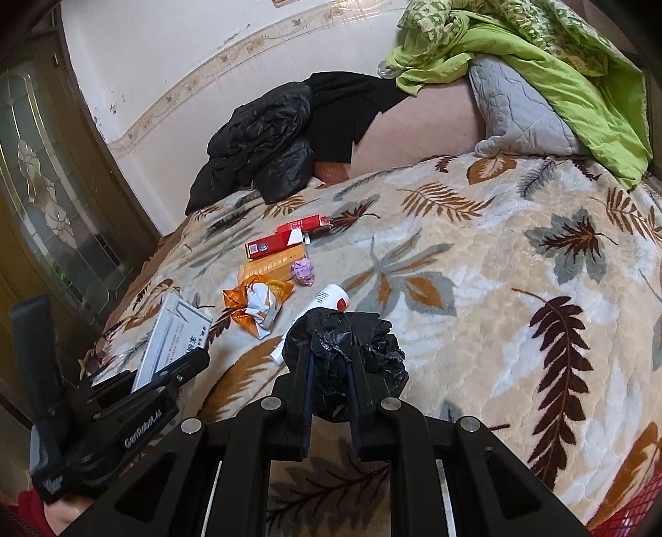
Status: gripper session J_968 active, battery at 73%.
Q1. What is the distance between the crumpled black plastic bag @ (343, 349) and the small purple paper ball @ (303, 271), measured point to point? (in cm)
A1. about 20.8 cm

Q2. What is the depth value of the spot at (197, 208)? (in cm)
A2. about 75.8 cm

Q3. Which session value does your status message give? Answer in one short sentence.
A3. The session value is J_968.

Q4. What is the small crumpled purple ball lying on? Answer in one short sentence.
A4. It is lying on the leaf-patterned bed cover.

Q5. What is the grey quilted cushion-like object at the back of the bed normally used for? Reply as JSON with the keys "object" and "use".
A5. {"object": "pillow", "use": "resting the head on"}

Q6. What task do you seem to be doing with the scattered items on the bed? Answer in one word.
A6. Tidying

